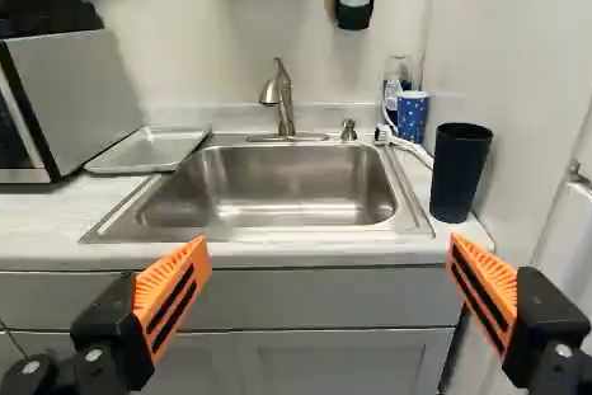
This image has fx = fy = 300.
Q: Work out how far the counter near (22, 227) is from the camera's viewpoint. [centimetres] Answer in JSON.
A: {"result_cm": 55.7}
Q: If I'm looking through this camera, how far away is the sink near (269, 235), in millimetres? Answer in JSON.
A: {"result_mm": 532}
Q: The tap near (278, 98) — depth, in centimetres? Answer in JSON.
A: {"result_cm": 69.2}
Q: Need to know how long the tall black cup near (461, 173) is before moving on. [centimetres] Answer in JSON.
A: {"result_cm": 17.8}
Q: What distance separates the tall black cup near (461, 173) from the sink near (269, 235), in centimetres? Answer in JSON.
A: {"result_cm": 34.6}
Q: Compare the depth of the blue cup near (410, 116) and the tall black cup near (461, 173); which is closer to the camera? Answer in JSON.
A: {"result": "tall black cup"}
